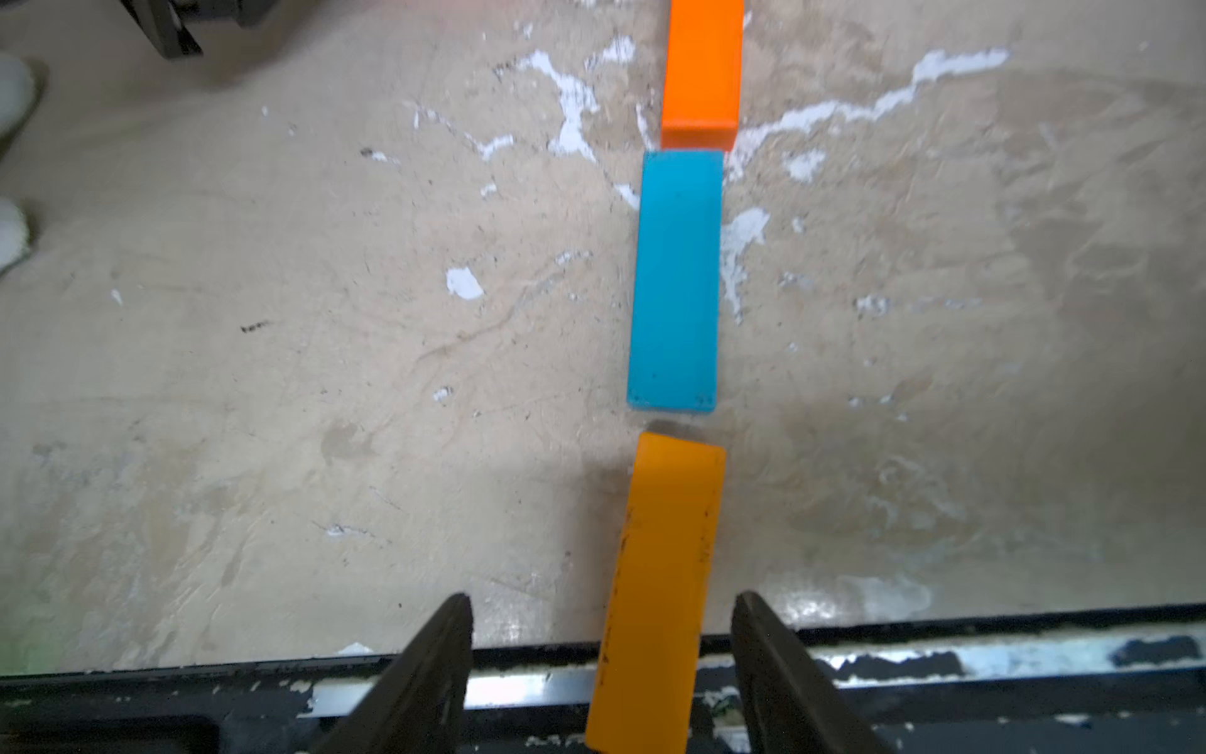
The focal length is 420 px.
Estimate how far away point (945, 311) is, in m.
0.150
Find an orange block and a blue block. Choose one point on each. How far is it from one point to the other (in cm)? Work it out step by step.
Orange block: pixel (638, 718), depth ≈ 12.2 cm
Blue block: pixel (676, 300), depth ≈ 14.6 cm
Difference in the image plane ≈ 11.7 cm
Depth difference = 14.6 - 12.2 = 2.4 cm
Distance = √(difference in the image plane² + depth difference²) = √(11.7² + 2.4²) = 11.9 cm
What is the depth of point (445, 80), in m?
0.194
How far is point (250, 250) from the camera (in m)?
0.189
